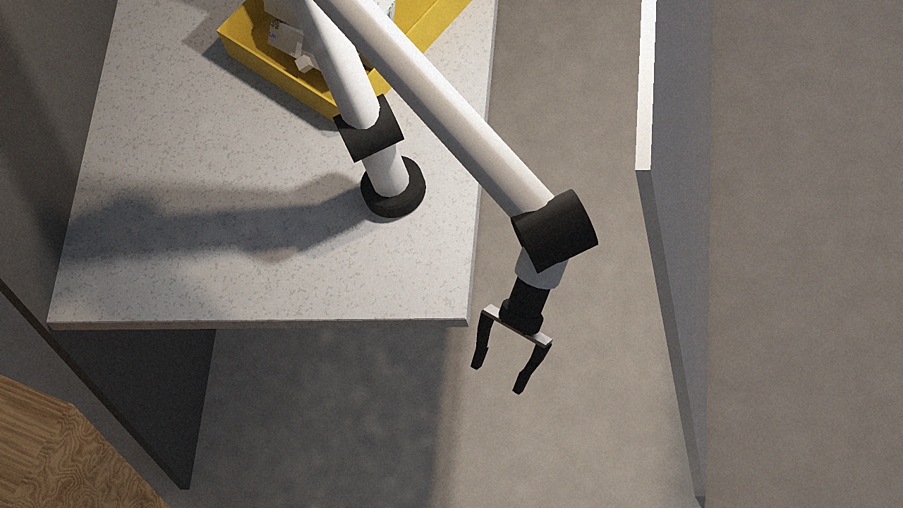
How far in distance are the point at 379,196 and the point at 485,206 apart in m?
0.896

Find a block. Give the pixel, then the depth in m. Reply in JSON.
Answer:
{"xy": [304, 63], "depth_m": 2.882}

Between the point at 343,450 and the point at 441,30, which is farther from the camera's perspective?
the point at 343,450

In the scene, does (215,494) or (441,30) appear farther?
(215,494)

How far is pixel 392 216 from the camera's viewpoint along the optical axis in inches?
109.22

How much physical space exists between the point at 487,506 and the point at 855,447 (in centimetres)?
71.9

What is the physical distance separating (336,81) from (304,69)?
374 mm

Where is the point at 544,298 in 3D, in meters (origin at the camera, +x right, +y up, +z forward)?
(0.122, -0.058, 2.202)

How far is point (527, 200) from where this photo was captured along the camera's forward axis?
2157 mm

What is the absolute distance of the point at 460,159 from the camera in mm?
2212

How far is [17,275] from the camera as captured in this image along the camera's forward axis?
271.2 centimetres

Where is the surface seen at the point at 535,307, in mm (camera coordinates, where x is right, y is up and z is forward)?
(110, -71, 2203)

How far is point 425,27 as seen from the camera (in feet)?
9.503

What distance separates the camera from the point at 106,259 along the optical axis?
2852 mm

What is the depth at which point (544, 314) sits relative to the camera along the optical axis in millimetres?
3486

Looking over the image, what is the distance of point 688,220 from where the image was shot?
2.889 m

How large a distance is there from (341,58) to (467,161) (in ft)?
1.280

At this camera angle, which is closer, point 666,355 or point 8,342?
point 666,355
